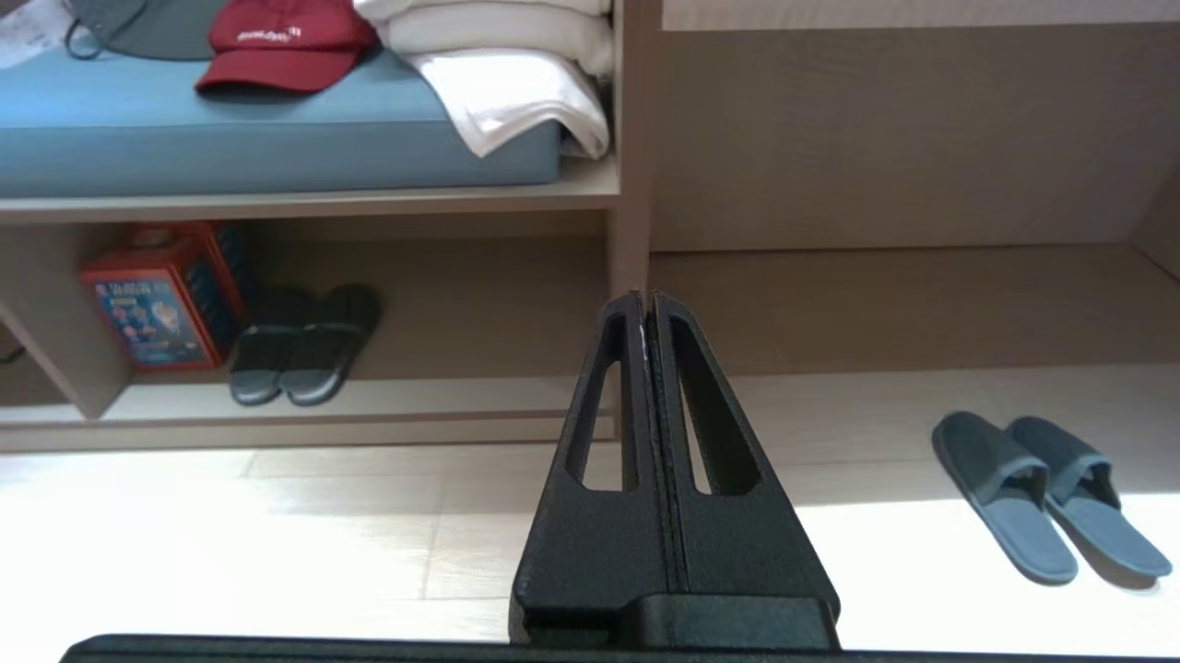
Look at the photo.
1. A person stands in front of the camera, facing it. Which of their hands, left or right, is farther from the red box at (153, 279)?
left
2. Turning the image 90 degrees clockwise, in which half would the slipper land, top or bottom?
bottom
